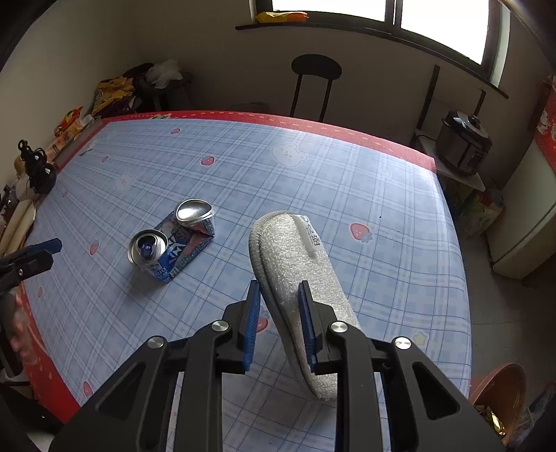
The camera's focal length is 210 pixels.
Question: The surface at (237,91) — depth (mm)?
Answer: 1092 mm

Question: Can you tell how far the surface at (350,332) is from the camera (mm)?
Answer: 74 mm

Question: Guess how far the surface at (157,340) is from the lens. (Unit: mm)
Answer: 65 mm

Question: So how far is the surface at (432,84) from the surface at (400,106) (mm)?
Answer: 251 mm

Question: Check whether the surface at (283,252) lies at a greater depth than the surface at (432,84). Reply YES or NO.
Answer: NO

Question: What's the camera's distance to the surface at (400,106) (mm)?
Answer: 902 mm

